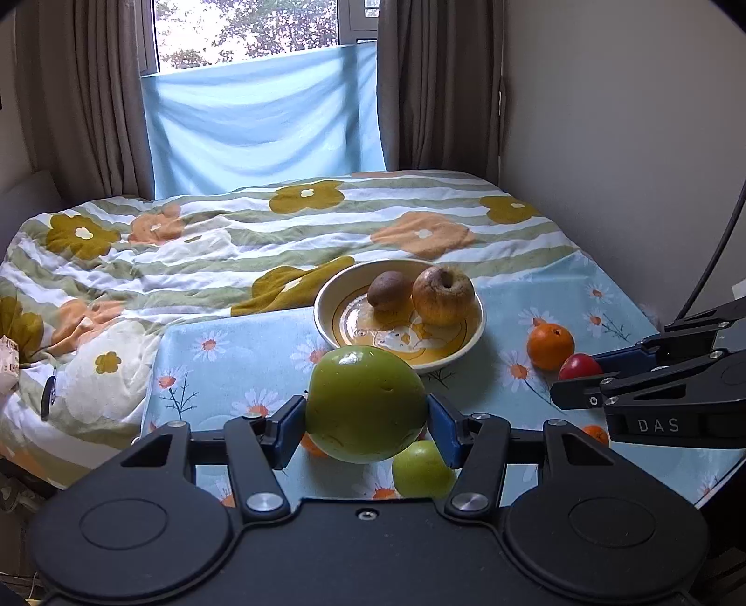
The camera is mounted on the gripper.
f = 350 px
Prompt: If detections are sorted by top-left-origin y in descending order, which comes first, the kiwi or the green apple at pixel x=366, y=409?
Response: the green apple

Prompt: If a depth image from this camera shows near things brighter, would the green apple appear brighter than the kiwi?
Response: yes

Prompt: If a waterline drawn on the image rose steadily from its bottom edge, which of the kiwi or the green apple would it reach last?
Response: the kiwi

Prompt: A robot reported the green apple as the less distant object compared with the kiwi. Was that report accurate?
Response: yes

